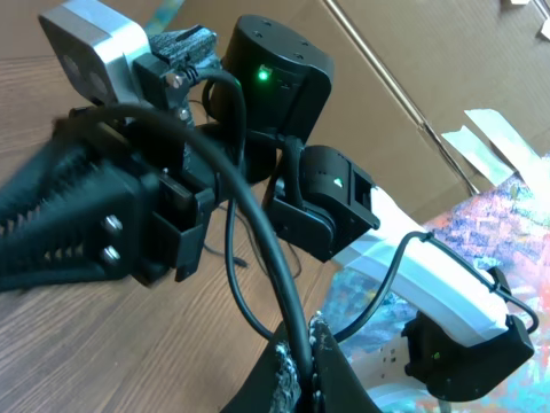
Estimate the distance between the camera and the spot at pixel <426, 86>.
79.9cm

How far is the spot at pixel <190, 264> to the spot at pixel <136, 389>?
43.2cm

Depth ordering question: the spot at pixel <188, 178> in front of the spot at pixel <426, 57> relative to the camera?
yes

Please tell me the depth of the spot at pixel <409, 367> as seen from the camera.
38.6cm

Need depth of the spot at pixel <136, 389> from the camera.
55.1cm

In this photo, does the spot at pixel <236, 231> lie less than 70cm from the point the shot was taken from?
no

